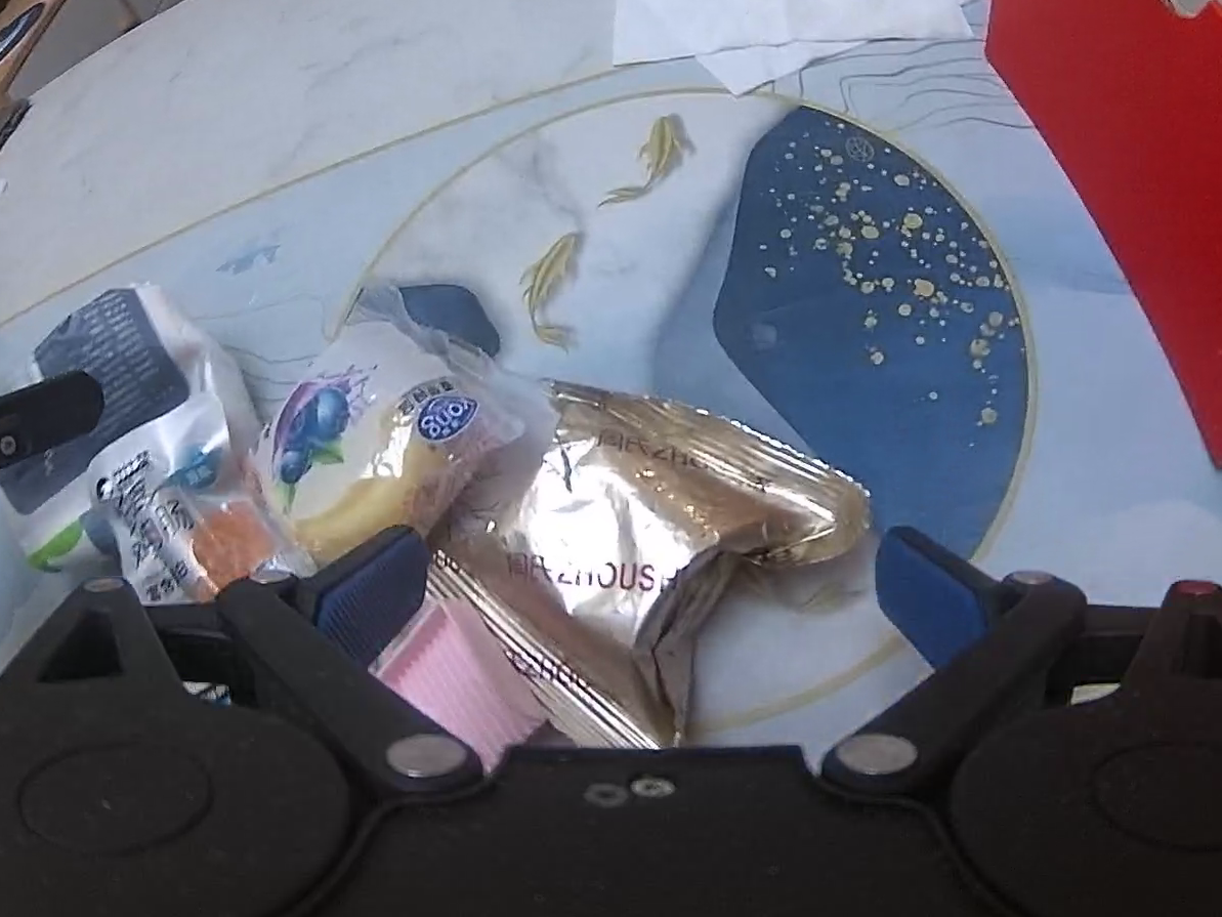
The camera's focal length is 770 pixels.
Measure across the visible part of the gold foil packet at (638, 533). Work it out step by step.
Physical size ~ 8.6 cm
Edges: (518, 668), (738, 424)
Size in the image = sqrt((738 - 518)**2 + (668 - 424)**2) = 329 px
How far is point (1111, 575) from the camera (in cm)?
18.6
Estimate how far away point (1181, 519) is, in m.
0.19
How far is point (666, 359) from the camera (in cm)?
24.9
